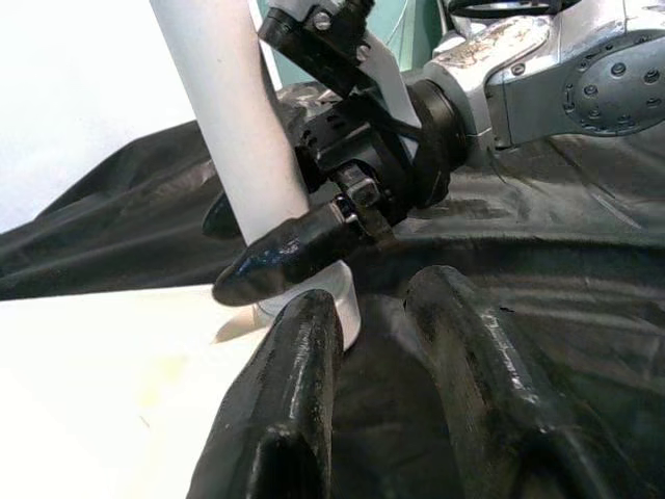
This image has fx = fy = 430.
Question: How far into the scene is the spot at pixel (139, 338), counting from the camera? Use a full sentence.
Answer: Along the camera's viewing axis, the spot at pixel (139, 338) is 9.3 inches out.

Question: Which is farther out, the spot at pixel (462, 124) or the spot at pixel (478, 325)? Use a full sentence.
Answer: Comparing the spot at pixel (462, 124) with the spot at pixel (478, 325), the object at greater depth is the spot at pixel (462, 124).

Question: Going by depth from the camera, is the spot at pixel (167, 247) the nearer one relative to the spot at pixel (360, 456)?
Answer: no

